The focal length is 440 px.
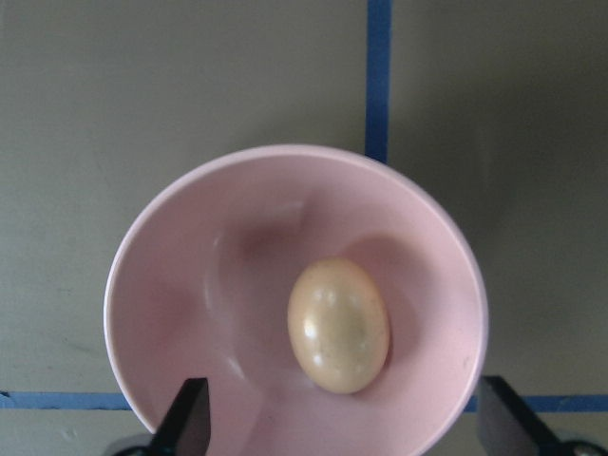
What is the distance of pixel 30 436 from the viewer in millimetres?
234

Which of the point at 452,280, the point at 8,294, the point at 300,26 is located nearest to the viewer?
the point at 452,280

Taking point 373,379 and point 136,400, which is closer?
point 136,400

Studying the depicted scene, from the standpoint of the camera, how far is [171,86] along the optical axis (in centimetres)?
18.7

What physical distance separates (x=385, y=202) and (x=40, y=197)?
0.513ft

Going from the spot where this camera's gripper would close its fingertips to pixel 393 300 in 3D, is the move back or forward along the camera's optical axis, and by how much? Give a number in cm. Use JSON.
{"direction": "forward", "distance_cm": 3.4}

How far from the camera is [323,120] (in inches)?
7.44

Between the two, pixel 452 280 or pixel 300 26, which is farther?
pixel 300 26

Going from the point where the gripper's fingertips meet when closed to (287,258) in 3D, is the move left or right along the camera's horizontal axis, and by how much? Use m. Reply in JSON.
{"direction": "left", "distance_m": 0.021}

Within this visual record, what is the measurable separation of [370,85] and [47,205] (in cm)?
15.5

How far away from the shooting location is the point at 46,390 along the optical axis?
0.743 feet

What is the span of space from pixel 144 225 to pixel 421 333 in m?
0.12

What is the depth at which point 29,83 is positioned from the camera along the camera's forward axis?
0.19m

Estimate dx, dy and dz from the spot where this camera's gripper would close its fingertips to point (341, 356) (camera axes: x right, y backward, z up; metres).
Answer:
(0.002, -0.017, 0.006)

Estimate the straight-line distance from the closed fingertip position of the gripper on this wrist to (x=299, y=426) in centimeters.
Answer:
4.2

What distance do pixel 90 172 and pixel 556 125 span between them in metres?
0.20

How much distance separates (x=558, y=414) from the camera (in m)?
0.22

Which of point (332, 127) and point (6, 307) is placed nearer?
point (332, 127)

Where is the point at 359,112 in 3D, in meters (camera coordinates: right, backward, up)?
(0.022, -0.188, 0.049)

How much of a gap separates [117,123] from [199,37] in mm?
52

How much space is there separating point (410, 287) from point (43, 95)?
178 millimetres

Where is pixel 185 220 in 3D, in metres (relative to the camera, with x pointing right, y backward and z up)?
(-0.045, -0.163, 0.002)

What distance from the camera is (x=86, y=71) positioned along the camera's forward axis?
0.19 metres

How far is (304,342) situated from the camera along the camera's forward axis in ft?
0.59

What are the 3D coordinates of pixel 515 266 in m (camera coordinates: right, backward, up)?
(0.096, -0.204, -0.018)

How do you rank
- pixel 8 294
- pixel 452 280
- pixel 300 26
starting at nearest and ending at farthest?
pixel 452 280 → pixel 300 26 → pixel 8 294

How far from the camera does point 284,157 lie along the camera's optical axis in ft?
0.46
